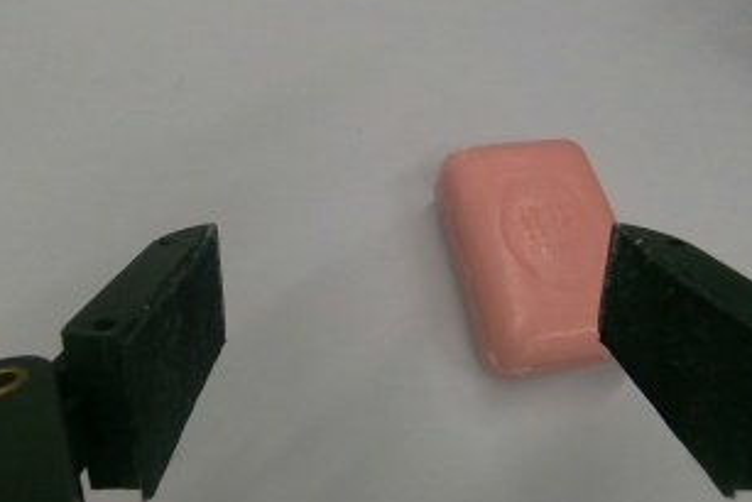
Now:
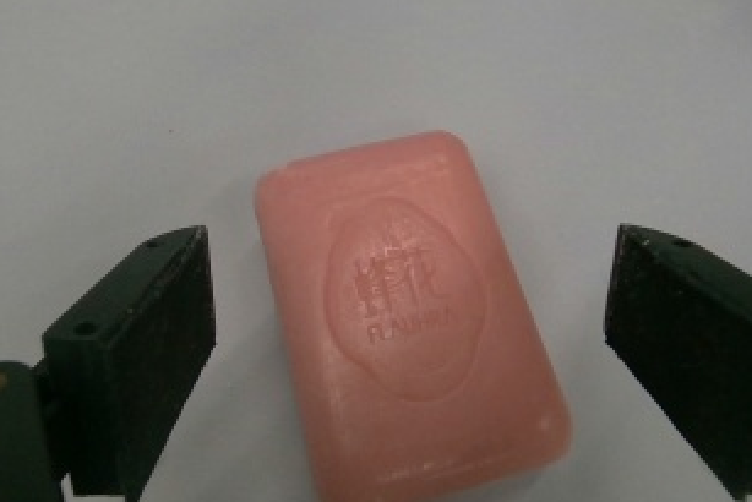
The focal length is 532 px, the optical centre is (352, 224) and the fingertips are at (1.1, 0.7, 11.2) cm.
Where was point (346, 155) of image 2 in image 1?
[508, 146]
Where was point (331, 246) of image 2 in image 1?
[504, 197]
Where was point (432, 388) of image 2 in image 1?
[574, 284]
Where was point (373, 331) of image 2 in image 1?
[534, 248]
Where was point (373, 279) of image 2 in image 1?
[532, 218]
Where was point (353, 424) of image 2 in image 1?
[525, 301]
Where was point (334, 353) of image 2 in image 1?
[510, 258]
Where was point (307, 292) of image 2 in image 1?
[489, 222]
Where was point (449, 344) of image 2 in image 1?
[584, 260]
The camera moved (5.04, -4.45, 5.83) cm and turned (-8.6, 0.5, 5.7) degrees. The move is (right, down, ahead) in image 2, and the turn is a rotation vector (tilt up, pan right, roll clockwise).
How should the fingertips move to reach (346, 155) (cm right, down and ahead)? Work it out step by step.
Same point in image 1: (508, 146)
Lens distortion: small
Corrected for the turn = (508, 146) rotated by (8.6, -0.5, -5.7) degrees = (496, 47)
Parallax in x = 496 - 346 = 150 px
Pixels from centre = 496 - 352 = 144 px
Depth = (focal length · move right - pixels from centre · move ahead) / parallax = (532 · 5.04 - 144 · 5.83) / 150 = (2681.28 - 839.52) / 150 = 1841.76 / 150 = 12.3 cm
Right of the camera = (x - centre x) · depth / focal length = (346 - 352) · 12.3 / 532 = -0.1 cm
Down from the camera = (y - centre y) · depth / focal length = (155 - 224) · 12.3 / 532 = -1.6 cm
From the fingertips = (right, down, depth) - fingertips = (-0.1, -1.6, 12.3) - (1.1, 0.7, 11.2) = (-1.2, -2.3, 1.1) cm
Would closing now pinch that exact spot? no
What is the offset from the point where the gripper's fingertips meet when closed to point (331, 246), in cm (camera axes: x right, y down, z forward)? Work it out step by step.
Same point in image 1: (504, 197)
Lens distortion: small
Corrected for the turn = (504, 197) rotated by (8.6, -0.5, -5.7) degrees = (495, 101)
Parallax in x = 495 - 331 = 164 px
Pixels from centre = 495 - 352 = 143 px
Depth = (focal length · move right - pixels from centre · move ahead) / parallax = (532 · 5.04 - 143 · 5.83) / 164 = (2681.28 - 833.69) / 164 = 1847.59 / 164 = 11.3 cm
Right of the camera = (x - centre x) · depth / focal length = (331 - 352) · 11.3 / 532 = -0.4 cm
Down from the camera = (y - centre y) · depth / focal length = (246 - 224) · 11.3 / 532 = 0.5 cm
From the fingertips = (right, down, depth) - fingertips = (-0.4, 0.5, 11.3) - (1.1, 0.7, 11.2) = (-1.5, -0.2, 0.1) cm
Would closing now pinch that exact spot? yes
